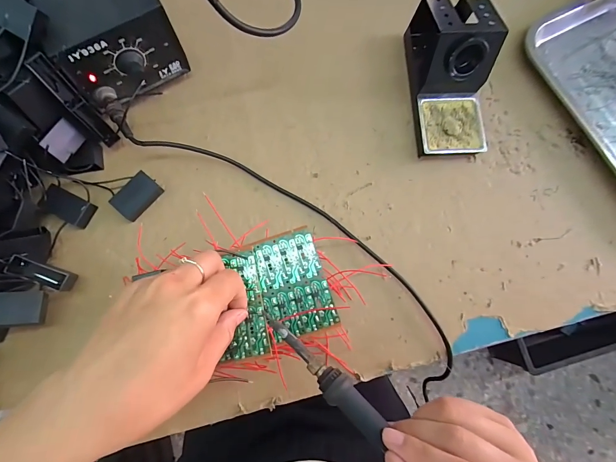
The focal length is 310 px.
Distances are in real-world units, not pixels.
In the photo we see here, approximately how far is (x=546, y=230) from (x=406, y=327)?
0.629 ft

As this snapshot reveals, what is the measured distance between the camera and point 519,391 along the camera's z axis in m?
1.07

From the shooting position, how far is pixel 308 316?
0.910ft

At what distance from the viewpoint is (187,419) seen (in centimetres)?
29.3

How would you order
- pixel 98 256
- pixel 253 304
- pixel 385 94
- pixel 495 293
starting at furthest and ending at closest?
pixel 385 94 > pixel 495 293 > pixel 98 256 > pixel 253 304

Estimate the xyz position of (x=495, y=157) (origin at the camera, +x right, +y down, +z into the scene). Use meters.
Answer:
(0.215, -0.084, 0.381)

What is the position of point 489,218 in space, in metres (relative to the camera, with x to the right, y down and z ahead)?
(0.202, -0.013, 0.369)

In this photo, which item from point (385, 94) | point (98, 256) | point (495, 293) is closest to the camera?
point (98, 256)

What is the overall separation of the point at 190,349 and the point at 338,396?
11.0 centimetres

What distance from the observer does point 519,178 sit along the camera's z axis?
0.38m

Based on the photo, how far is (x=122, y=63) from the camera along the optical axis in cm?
30.5

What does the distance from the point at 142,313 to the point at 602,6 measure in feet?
2.03

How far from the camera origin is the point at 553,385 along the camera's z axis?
1.08m

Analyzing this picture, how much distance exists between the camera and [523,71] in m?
0.40

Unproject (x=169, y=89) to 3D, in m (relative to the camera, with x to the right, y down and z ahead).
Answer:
(-0.166, -0.167, 0.361)

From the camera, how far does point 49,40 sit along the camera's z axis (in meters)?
0.27

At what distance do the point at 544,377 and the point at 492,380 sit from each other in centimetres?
16.9

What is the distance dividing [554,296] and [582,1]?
370 millimetres

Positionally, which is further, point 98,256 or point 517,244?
point 517,244

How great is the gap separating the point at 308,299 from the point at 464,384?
1023mm

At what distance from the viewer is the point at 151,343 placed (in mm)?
159

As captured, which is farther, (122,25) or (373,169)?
(373,169)

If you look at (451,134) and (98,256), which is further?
(451,134)
